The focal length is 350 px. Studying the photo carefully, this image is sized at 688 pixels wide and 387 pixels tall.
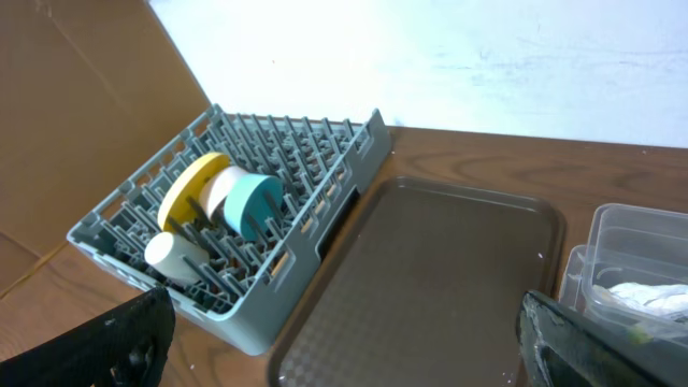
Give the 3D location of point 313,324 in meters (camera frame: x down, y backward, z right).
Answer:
(0.189, -0.498, -0.039)

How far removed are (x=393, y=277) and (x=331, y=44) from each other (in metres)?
0.484

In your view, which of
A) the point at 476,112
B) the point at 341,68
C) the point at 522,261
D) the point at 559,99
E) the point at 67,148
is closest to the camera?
the point at 522,261

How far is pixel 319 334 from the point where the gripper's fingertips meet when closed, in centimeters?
42.3

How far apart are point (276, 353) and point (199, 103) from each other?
2.793 feet

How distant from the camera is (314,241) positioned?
55.2cm

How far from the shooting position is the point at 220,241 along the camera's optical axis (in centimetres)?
63.8

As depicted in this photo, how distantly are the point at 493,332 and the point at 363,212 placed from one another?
28.1 cm

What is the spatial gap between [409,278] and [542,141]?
356 mm

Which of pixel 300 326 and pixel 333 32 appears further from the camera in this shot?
pixel 333 32

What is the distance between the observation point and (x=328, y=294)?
52.6 centimetres

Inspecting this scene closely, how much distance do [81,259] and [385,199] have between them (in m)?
0.698

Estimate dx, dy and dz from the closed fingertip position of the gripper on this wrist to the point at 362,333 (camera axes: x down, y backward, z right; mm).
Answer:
(156, -373, 30)

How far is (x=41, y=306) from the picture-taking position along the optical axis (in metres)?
0.705

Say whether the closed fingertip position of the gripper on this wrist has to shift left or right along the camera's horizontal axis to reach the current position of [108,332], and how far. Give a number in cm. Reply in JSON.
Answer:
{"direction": "left", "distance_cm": 4.7}

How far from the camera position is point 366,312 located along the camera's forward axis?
0.487 metres

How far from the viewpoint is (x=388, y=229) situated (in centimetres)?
57.7

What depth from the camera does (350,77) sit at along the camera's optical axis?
0.749 m

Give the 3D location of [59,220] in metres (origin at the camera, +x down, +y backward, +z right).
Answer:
(0.070, -0.831, -0.676)

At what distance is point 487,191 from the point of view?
1.830 ft

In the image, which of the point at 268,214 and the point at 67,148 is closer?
the point at 268,214

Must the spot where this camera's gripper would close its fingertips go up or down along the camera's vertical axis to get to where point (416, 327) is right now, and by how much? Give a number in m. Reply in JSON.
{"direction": "down", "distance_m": 0.141}

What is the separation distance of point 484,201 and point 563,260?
0.144 m

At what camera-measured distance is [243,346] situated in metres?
0.479

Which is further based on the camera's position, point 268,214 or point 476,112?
point 476,112

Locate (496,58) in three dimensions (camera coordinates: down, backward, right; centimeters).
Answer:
(-21.9, -56.9, 25.5)

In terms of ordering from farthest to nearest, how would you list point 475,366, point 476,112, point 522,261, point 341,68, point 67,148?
point 67,148 > point 341,68 > point 476,112 > point 522,261 > point 475,366
